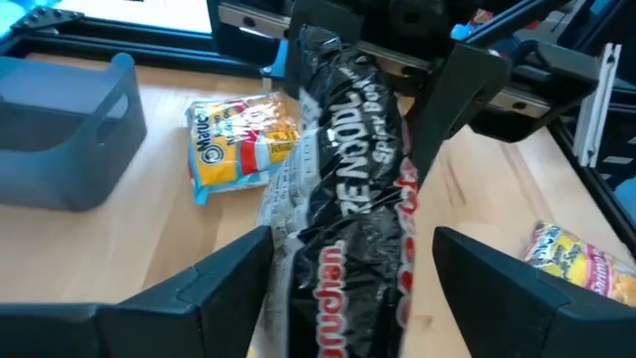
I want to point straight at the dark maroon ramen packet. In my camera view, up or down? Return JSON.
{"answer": "up"}
